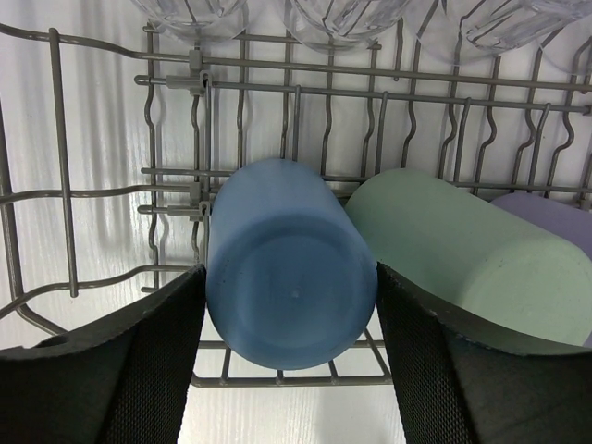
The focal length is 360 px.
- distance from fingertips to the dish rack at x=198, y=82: 150 mm
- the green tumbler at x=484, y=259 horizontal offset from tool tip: 70 mm to the right
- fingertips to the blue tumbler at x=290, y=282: 29 mm
